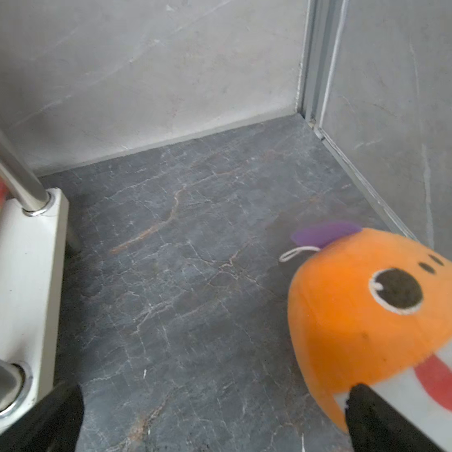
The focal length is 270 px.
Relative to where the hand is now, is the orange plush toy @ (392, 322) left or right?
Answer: Right
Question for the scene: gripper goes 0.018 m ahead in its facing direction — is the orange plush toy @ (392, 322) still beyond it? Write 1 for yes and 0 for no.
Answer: 1
